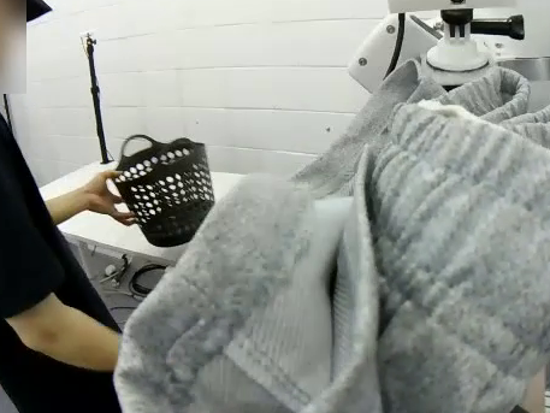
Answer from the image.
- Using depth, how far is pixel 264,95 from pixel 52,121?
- 158 centimeters.
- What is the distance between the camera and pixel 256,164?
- 198 centimeters.
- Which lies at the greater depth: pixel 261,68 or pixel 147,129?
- Pixel 147,129.
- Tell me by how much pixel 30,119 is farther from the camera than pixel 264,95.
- 83 centimeters.
